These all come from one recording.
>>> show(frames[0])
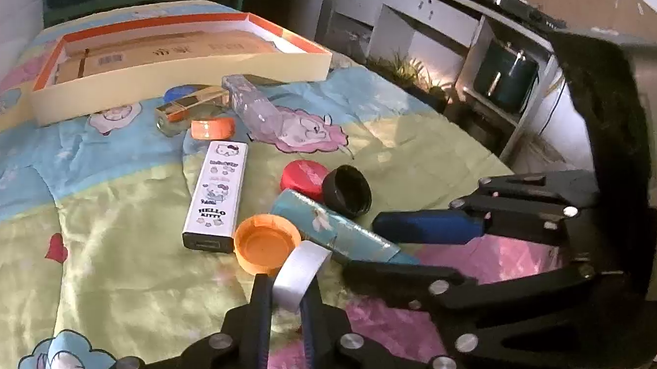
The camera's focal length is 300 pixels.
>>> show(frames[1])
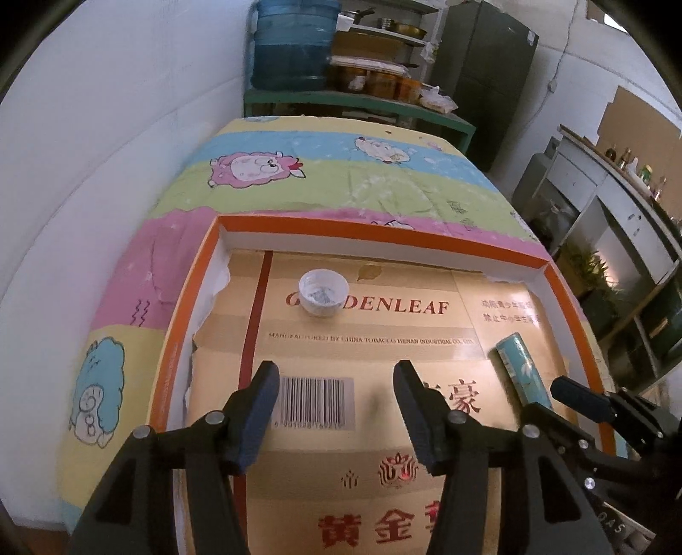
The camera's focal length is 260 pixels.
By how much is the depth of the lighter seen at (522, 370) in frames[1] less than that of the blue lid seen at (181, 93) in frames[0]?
3.3 inches
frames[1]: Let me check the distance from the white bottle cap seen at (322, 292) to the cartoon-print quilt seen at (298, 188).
~5.9 inches
